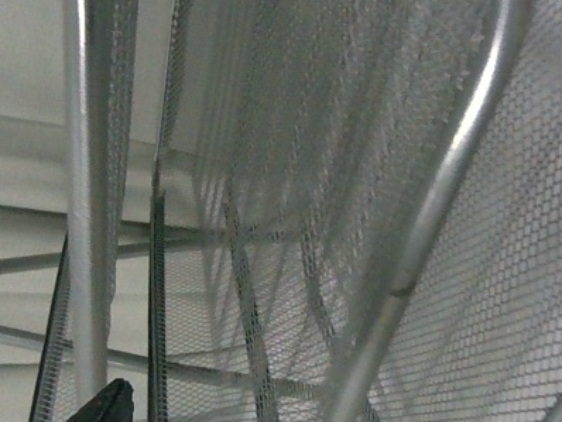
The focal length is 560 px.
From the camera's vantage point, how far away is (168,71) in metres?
0.42

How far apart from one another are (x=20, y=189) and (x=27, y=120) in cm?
5.4

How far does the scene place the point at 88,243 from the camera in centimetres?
11.4

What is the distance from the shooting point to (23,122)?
0.43 metres

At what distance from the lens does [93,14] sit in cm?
9.3

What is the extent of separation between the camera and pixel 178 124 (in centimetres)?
44.6

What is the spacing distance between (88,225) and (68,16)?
3.9 centimetres

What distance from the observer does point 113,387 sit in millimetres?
93

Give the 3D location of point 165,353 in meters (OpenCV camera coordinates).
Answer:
(-0.059, 0.074, 0.287)

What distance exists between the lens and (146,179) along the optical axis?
0.45m

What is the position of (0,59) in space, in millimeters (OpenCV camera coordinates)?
(-194, -104, 401)

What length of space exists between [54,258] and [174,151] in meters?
0.13

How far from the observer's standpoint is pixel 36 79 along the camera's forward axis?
414 mm

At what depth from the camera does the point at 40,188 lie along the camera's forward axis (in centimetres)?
44.7

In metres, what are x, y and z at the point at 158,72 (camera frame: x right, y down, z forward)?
(-0.090, -0.101, 0.425)
